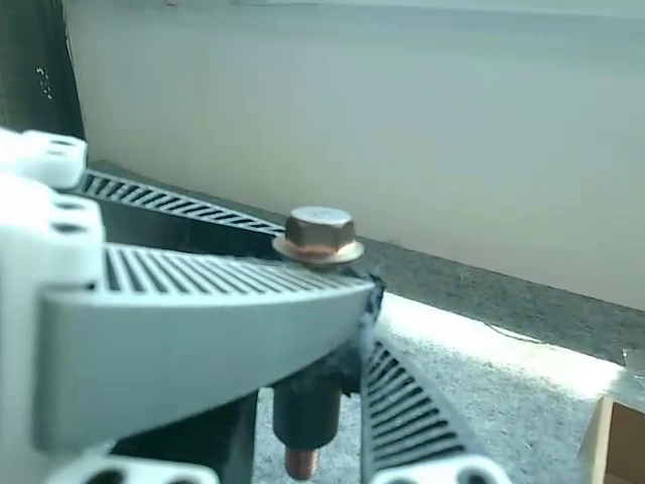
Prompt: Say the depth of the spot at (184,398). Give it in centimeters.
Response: 6.5 centimeters

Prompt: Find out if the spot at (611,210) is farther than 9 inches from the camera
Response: yes

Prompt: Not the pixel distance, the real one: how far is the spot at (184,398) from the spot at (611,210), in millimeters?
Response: 441 millimeters

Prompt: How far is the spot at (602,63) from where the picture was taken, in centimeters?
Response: 37.3 centimeters

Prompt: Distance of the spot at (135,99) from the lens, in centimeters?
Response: 64.3 centimeters

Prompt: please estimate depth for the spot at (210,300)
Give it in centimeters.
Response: 6.6 centimeters

